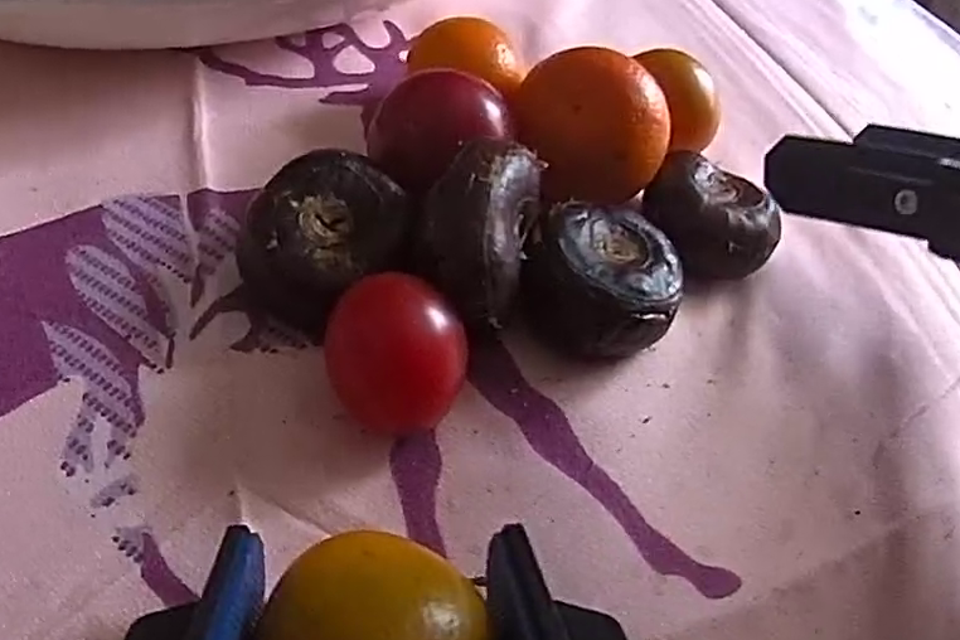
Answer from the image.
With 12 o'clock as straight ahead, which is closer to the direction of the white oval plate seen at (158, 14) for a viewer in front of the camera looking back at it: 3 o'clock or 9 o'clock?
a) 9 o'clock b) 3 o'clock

b

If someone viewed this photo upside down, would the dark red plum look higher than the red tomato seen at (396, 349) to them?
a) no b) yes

a

